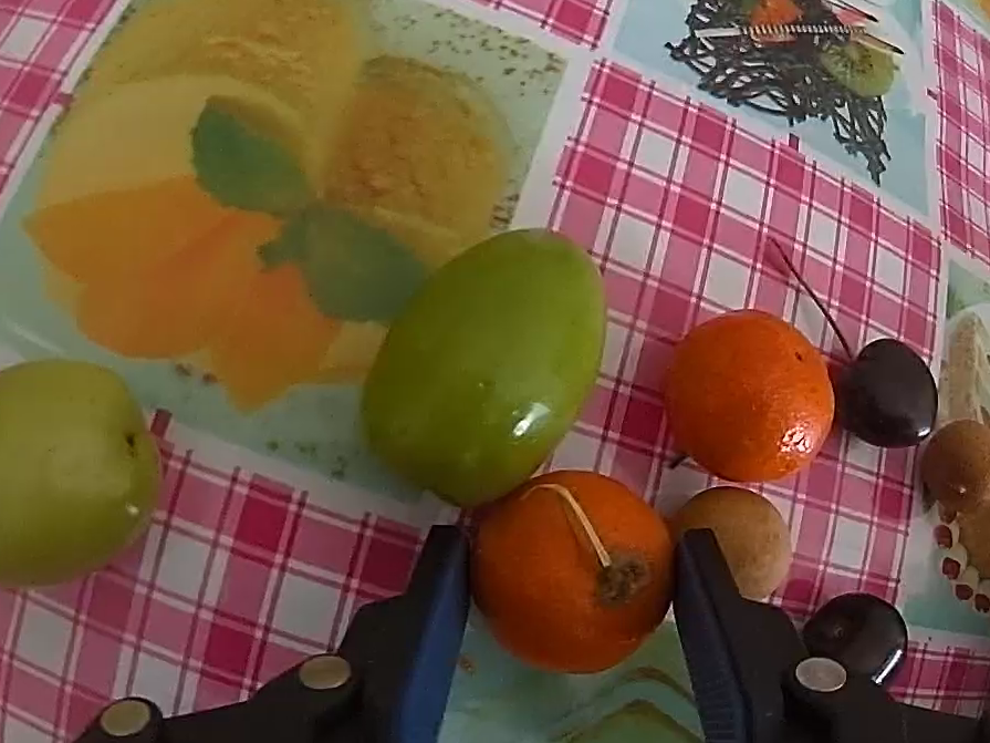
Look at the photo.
Q1. Along its longest axis, how long is the green mango-like fruit at pixel column 486, row 367 (mm)? Digits only.
A1. 52

Q2. How wide is the green mango-like fruit at pixel column 486, row 367 where the fingers would close on it (mm)? Digits only.
A2. 35

Q3. Which one is more in the foreground, the stem at pixel column 584, row 522 or the green apple at pixel column 33, row 472?
A3. green apple

